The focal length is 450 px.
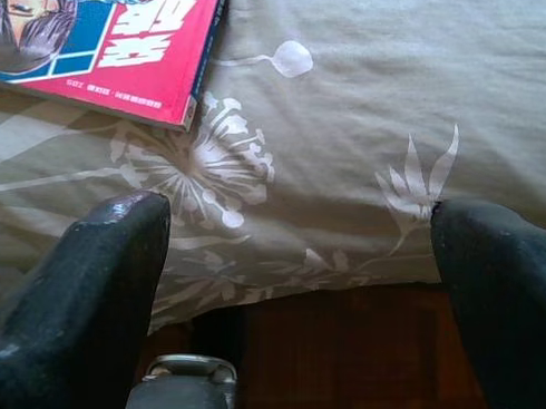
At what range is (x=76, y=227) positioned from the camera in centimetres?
7.5

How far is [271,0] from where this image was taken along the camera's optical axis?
249mm

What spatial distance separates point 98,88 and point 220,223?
97 millimetres

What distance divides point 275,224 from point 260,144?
4.9 cm

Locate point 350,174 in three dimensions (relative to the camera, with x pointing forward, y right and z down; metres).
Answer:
(0.249, 0.043, -0.017)

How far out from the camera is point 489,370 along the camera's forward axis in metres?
0.079

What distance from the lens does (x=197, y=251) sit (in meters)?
0.268

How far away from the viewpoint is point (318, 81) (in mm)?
245

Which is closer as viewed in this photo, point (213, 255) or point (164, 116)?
point (164, 116)

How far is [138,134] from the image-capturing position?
0.791 feet

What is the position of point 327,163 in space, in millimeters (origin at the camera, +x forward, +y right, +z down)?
(247, 30, -23)

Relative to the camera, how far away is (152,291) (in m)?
0.093

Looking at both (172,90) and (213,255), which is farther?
(213,255)

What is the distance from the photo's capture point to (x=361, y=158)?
247 millimetres

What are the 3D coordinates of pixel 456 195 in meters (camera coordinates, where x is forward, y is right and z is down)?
(0.257, 0.106, -0.005)

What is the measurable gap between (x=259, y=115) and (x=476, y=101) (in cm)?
12.4

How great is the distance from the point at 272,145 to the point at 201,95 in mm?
48

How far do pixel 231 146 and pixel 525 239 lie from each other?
18.8 cm

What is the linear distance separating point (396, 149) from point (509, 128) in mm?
67

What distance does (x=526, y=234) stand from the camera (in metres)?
0.072
